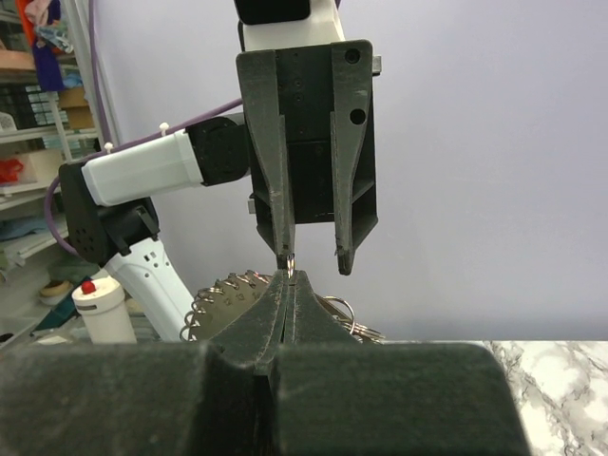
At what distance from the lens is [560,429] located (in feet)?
1.695

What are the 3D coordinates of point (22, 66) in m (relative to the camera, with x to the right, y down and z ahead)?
(-1.489, -0.854, 1.933)

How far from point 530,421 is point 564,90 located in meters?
0.504

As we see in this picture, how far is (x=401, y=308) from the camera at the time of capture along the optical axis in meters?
0.757

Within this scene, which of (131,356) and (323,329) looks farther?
(323,329)

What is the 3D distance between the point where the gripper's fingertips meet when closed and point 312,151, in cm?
9.7

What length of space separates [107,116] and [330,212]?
60.8cm

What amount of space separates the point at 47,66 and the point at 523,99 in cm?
234.3

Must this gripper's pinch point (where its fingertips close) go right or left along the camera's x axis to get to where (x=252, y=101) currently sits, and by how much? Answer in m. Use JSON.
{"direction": "left", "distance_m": 0.022}

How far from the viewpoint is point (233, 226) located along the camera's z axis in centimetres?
74.6

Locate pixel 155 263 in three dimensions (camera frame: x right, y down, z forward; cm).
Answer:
(-19.6, 4.4, 48.3)

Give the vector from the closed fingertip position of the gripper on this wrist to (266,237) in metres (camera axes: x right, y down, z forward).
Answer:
(-0.017, -0.015, 0.064)

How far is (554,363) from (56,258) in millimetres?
3203

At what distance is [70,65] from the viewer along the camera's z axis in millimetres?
2073

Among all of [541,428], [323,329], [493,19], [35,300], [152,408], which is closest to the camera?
[152,408]

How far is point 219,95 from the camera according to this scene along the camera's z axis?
0.648 meters

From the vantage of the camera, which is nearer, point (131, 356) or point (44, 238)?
point (131, 356)

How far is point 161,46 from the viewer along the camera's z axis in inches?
24.88

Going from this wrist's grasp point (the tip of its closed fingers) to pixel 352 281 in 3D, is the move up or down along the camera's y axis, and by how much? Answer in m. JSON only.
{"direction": "down", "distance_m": 0.084}

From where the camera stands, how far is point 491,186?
0.647 m

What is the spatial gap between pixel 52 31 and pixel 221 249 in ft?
6.085

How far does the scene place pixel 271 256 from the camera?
75.9 centimetres

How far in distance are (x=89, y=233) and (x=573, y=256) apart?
0.779 m

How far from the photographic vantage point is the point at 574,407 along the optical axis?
21.62 inches

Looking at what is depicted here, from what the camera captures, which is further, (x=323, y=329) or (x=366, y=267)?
(x=366, y=267)

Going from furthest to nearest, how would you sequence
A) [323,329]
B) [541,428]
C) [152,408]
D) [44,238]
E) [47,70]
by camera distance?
[44,238]
[47,70]
[541,428]
[323,329]
[152,408]

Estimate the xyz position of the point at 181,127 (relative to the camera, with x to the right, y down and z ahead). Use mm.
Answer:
(-136, -111, 404)
